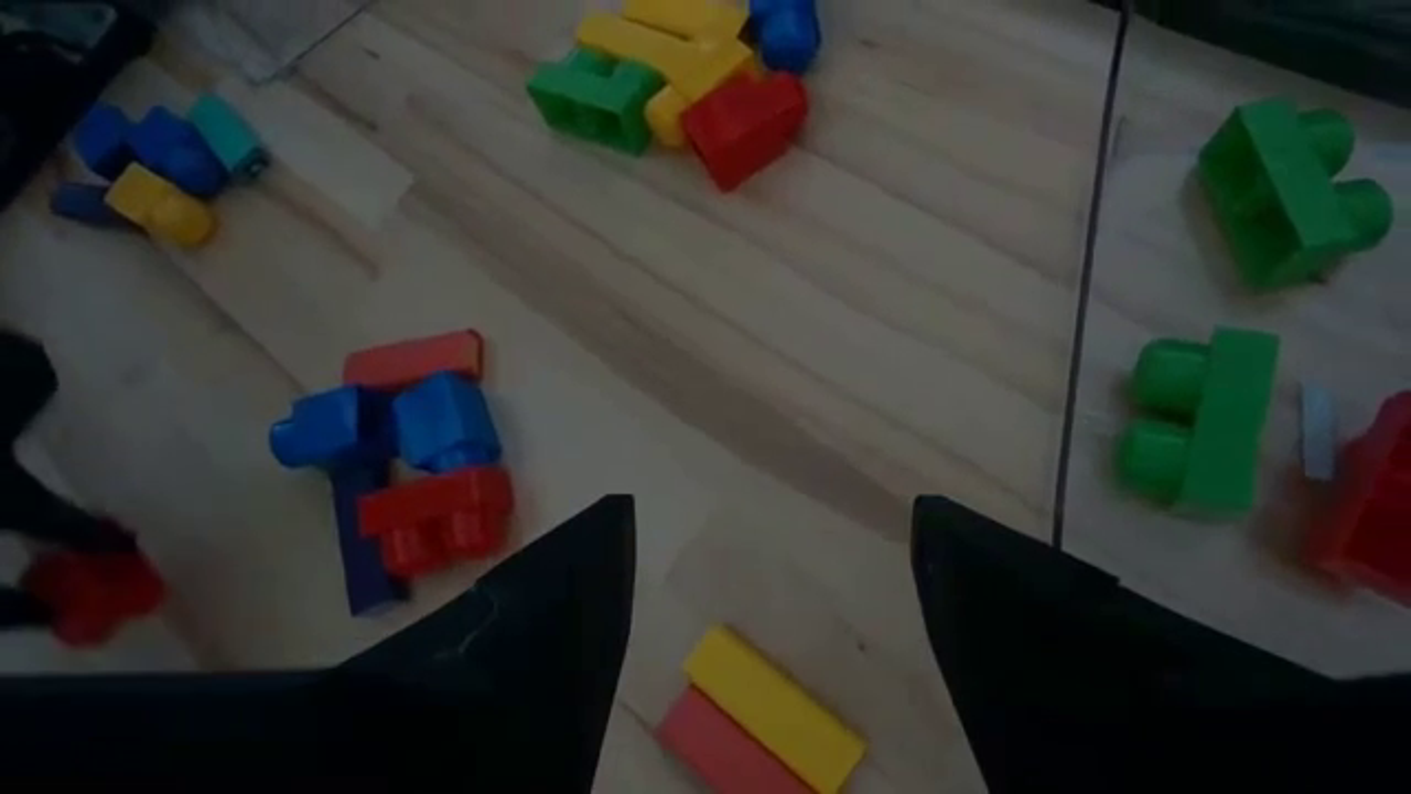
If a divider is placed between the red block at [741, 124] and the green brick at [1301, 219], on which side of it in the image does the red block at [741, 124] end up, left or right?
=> left
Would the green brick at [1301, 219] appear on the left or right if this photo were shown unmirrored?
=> right
